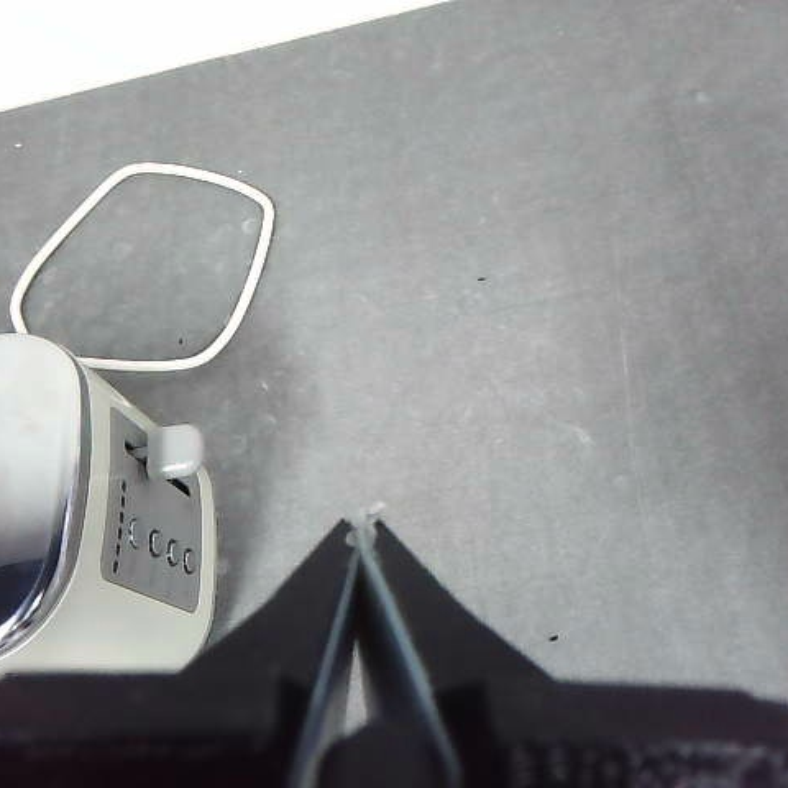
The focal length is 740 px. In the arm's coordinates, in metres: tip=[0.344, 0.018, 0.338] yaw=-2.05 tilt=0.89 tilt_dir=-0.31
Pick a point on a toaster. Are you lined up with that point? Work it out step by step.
Toaster: at (17, 511)
Going straight down, the gripper lands at: (482, 712)
Gap right in the picture ≈ -0.176 m
Gap up in the picture ≈ 0.062 m
Picture right, in the arm's axes = (cos(yaw), sin(yaw)) = (cos(-2.05), sin(-2.05)) = (-0.461, -0.887)
Picture up, in the arm's axes = (-sin(yaw), cos(yaw)) = (0.887, -0.461)
Move = gap right × picture right + gap up × picture up = -0.176 × (-0.461, -0.887) + 0.062 × (0.887, -0.461) = (0.136, 0.128) m
New position = tip + move = (0.344, 0.018) + (0.136, 0.128) = (0.480, 0.146) m
Distance to move = √(0.136² + 0.128²) = 0.187 m
Lined up (within 0.02 m)? 0.187 ≥ 0.02, so no
